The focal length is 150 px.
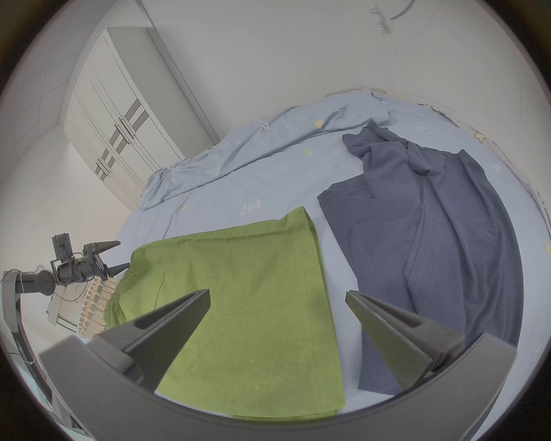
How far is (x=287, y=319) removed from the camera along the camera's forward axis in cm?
14.1

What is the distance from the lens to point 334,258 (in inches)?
7.22

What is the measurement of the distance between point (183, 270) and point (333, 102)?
2.185 ft

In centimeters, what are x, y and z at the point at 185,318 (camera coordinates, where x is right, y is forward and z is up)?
(-4.5, 5.9, -4.9)

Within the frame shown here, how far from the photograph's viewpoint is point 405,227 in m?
0.152

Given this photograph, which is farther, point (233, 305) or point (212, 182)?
point (212, 182)

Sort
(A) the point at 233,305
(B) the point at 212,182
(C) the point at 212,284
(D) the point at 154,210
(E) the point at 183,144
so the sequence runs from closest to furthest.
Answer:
(A) the point at 233,305 < (C) the point at 212,284 < (B) the point at 212,182 < (D) the point at 154,210 < (E) the point at 183,144

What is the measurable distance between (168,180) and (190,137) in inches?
26.86

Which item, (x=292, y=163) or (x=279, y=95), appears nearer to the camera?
(x=292, y=163)

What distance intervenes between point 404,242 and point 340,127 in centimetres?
41.7

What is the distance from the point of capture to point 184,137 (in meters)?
1.047

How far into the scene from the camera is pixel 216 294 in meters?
0.193

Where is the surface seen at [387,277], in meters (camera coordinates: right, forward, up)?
(0.125, 0.135, -0.063)

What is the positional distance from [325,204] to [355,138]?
227 millimetres

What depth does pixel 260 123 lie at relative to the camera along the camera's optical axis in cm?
55.4

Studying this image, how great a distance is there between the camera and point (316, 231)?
0.696ft

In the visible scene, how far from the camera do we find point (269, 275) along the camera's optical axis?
0.621 feet

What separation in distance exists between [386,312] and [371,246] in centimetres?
12.6

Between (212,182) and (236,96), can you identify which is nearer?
(212,182)

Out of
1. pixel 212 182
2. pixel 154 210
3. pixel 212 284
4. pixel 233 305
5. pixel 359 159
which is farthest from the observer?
pixel 154 210

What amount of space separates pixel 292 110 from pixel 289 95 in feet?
2.725

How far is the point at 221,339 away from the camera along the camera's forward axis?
0.146 meters

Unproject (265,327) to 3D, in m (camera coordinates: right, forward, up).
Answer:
(-0.011, 0.142, -0.118)
